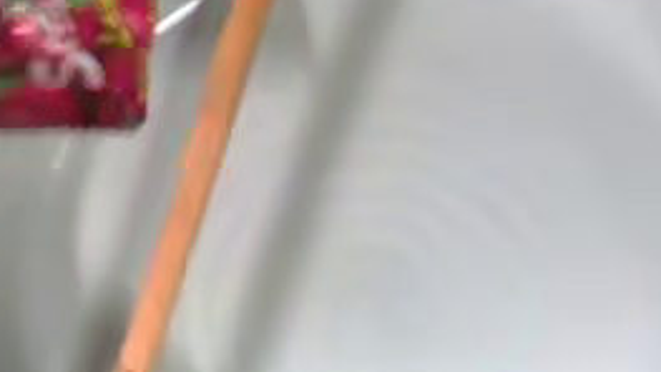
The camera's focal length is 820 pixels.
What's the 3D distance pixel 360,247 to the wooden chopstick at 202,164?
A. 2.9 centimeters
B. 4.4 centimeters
B
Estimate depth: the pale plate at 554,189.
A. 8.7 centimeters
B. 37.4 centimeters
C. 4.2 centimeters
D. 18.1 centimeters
D
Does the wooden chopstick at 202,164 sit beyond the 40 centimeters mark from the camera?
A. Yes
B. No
B
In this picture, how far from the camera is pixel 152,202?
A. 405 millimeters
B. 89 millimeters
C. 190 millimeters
C
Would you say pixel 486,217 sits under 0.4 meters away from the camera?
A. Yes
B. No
A
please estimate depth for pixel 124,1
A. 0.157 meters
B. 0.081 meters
A
